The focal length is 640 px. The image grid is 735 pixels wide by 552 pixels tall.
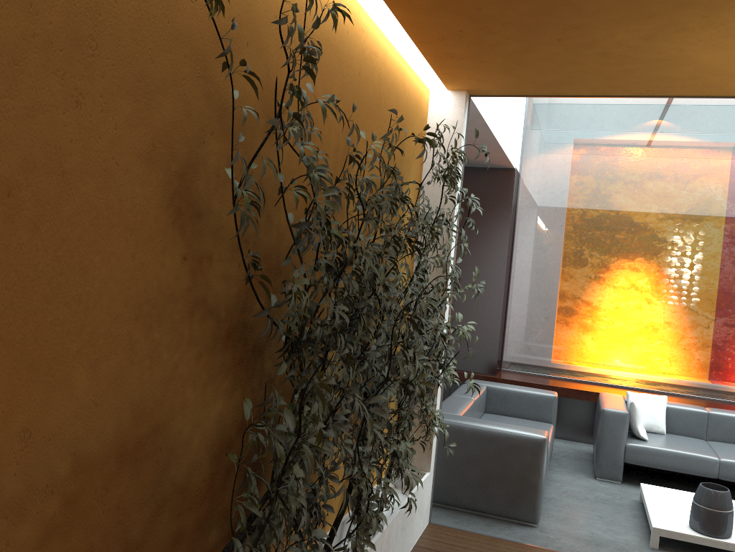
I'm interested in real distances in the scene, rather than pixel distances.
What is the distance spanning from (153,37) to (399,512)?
288 centimetres

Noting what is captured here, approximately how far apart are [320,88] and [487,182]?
197 inches

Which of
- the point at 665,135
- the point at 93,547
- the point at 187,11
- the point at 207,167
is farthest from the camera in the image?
the point at 665,135

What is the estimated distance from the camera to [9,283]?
1.31 meters

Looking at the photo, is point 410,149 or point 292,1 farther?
point 410,149

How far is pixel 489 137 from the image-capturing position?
5737 millimetres

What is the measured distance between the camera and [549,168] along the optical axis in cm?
764

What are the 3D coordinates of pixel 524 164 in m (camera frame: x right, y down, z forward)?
(1.91, -1.36, 7.73)

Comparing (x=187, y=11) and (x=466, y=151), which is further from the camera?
(x=466, y=151)

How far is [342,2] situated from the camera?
279 cm

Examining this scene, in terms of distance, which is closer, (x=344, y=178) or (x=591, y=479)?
(x=344, y=178)

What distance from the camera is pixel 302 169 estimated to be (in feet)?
8.45

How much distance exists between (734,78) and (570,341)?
14.5 ft

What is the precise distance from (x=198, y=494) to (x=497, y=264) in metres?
5.74

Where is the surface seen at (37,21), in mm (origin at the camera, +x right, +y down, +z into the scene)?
(-681, -524, 1315)

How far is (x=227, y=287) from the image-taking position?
211 cm

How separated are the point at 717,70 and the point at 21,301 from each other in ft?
11.7

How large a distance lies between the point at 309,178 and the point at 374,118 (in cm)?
107

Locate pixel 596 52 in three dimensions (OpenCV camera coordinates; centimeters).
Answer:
(120, -117, 334)

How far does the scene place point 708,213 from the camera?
709 cm

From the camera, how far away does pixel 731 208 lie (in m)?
7.02

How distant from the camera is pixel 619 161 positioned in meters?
7.39

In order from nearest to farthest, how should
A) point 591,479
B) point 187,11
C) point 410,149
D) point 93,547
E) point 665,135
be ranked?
point 93,547
point 187,11
point 410,149
point 591,479
point 665,135
